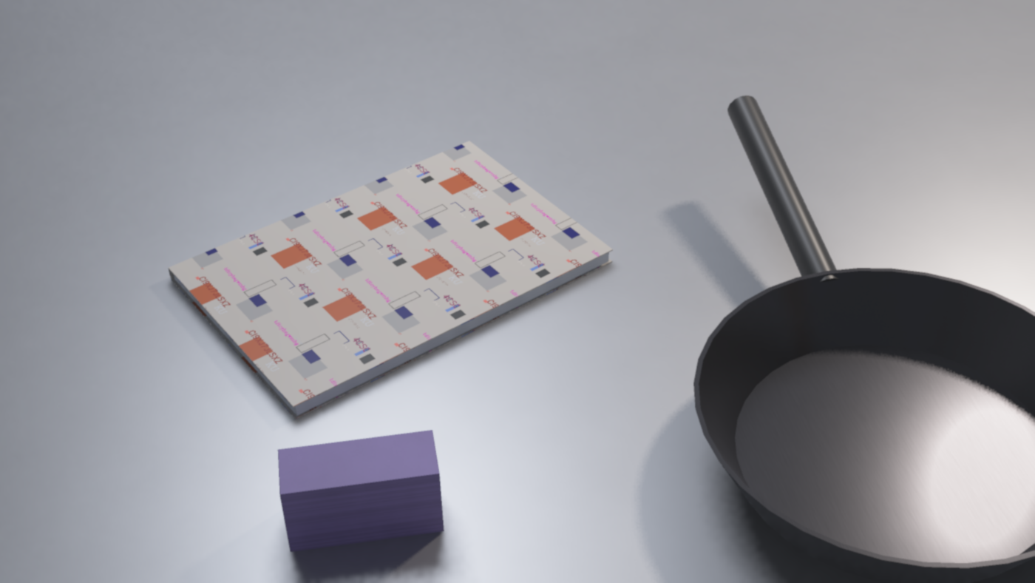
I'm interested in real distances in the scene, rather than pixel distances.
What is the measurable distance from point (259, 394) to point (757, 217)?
1.232ft

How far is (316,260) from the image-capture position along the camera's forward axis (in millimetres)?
955

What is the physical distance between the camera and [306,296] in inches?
36.46

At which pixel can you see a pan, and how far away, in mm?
(874, 405), 848 mm

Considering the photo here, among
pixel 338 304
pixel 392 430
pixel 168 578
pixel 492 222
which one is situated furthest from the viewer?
pixel 492 222

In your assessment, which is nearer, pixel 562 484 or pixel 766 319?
pixel 562 484

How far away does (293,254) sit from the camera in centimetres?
96.1

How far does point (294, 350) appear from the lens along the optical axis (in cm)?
88.5

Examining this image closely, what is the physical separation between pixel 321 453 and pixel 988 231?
1.662 ft

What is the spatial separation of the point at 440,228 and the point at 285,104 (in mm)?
227

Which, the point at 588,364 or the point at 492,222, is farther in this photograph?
the point at 492,222

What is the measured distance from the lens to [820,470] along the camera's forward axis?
2.651ft

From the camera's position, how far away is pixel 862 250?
97.2 centimetres

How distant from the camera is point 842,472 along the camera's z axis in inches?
31.77

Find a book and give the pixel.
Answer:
(385, 274)

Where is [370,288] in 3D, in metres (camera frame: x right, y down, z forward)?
(-0.097, -0.002, 0.931)

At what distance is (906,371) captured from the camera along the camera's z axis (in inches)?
34.29

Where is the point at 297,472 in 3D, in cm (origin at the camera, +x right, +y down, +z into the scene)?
(-11.8, 9.7, 75.6)

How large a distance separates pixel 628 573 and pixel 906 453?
186 millimetres
